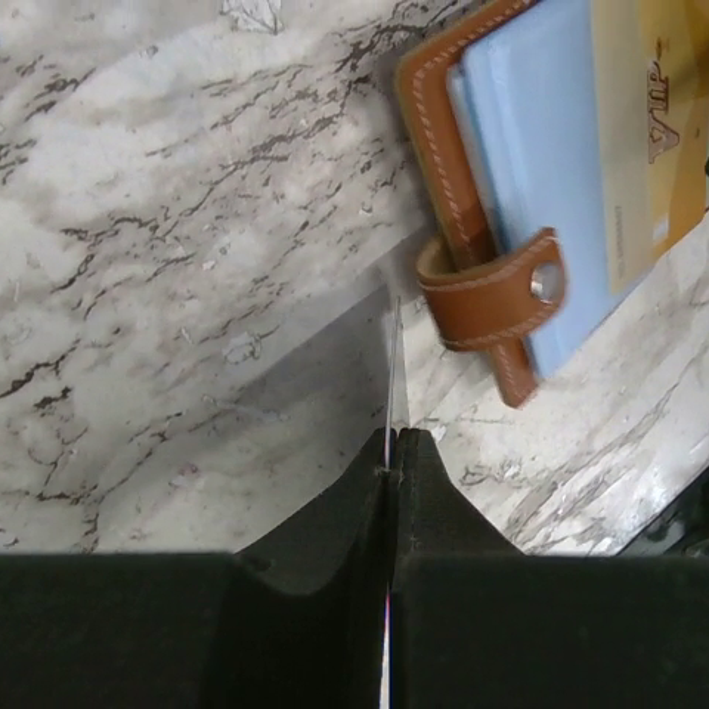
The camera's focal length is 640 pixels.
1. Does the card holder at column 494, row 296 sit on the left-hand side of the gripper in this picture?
No.
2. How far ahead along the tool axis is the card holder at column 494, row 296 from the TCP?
0.022 m along the approach axis.
